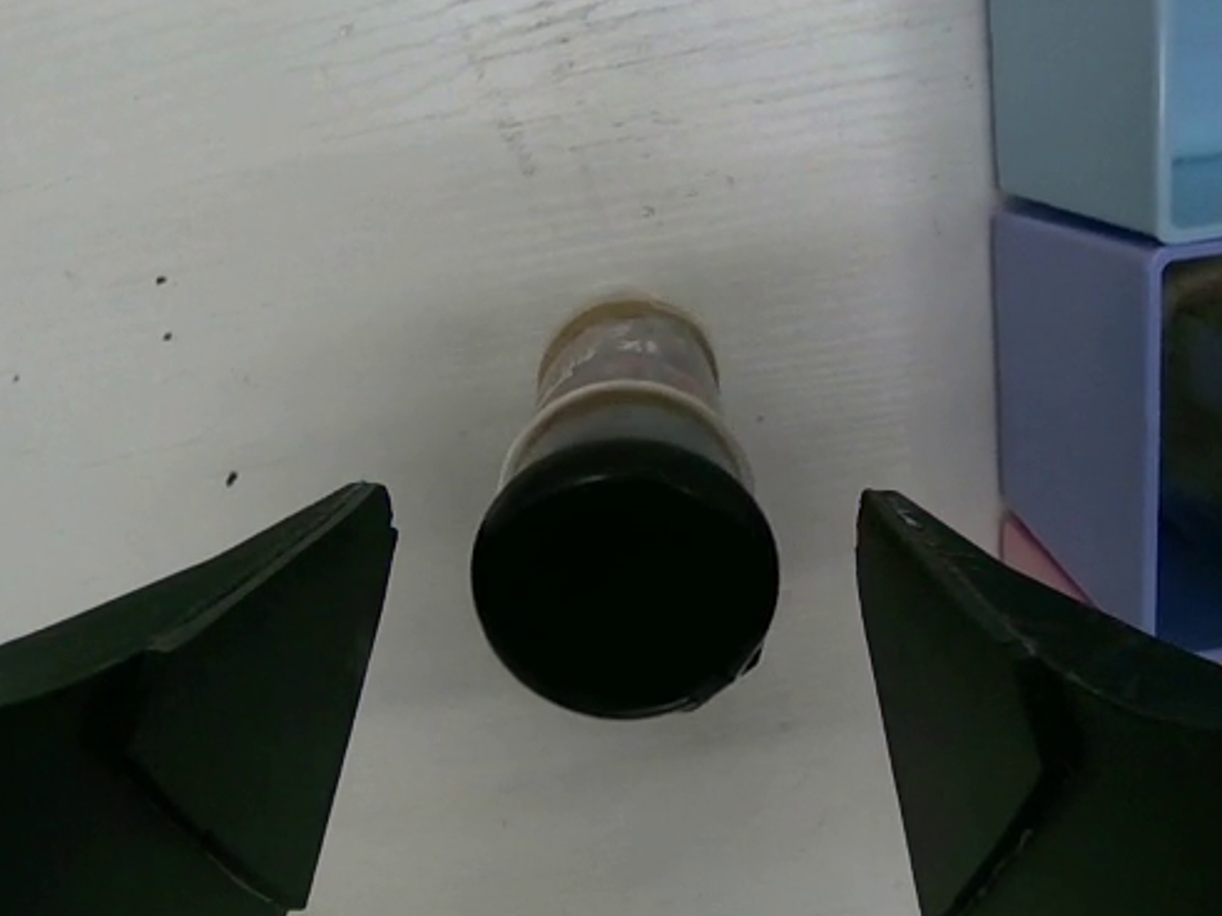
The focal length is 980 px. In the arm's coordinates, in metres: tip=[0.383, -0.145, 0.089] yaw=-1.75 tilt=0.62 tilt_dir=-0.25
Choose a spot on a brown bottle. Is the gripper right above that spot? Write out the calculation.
Brown bottle: pixel (623, 591)
Going straight down, the gripper lands at: (618, 509)
Gap right in the image ≈ 0.000 m
Gap up in the image ≈ -0.002 m
Image right, in the arm's axes = (cos(yaw), sin(yaw)) = (cos(-1.75), sin(-1.75)) = (-0.178, -0.984)
Image up, in the arm's axes = (-sin(yaw), cos(yaw)) = (0.984, -0.178)
Move = gap right × image right + gap up × image up = 0.000 × (-0.178, -0.984) + (-0.002) × (0.984, -0.178) = (-0.002, 0.000) m
Goal = tip + move = (0.383, -0.145) + (-0.002, 0.000) = (0.381, -0.145) m
Distance to move = √((-0.002)² + 0.000²) = 0.002 m
Lined up (within 0.02 m)? 0.002 < 0.02, so yes
